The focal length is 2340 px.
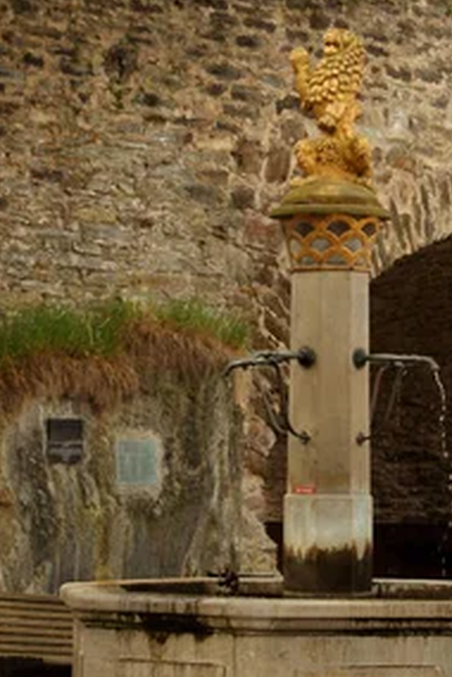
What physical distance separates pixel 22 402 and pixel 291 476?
3.07 metres

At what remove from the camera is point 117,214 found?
13301 mm

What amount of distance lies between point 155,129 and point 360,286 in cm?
390

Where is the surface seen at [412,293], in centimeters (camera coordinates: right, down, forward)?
(136, -33, 1701)

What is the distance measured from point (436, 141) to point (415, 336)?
3327mm

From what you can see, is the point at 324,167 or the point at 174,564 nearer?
the point at 324,167

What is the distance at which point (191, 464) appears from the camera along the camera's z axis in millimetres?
13019

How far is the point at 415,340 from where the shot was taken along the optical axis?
59.8 feet

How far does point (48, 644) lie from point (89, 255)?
2.36m

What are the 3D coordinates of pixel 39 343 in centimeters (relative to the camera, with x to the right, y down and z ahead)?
(-100, 2, 1262)

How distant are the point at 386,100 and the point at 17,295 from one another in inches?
123

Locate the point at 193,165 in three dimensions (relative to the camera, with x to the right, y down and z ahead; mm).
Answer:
(-188, -1013, 13666)

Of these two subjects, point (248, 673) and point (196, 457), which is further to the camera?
point (196, 457)

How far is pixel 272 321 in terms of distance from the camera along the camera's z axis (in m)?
13.8

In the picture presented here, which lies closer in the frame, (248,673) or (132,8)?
(248,673)

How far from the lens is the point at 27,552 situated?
492 inches

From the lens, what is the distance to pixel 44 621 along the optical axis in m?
12.0

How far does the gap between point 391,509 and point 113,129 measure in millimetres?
7678

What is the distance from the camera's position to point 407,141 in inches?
582

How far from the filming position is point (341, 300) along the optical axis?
983 cm

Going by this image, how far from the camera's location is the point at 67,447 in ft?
41.4
